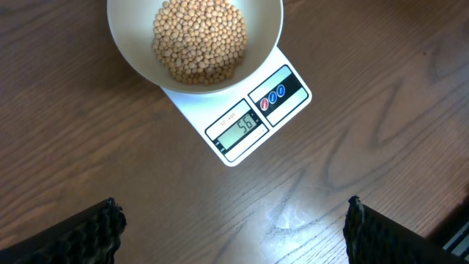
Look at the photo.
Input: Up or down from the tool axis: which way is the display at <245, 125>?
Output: down
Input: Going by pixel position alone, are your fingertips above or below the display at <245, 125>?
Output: below
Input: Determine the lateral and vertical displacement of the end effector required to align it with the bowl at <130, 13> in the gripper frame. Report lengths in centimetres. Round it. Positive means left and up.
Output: +11, +7
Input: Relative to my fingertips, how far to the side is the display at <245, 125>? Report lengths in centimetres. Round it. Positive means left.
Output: -1
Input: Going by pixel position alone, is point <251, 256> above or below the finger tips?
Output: below
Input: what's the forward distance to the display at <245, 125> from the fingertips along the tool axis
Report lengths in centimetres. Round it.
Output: 21
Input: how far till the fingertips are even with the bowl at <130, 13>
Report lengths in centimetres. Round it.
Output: 21
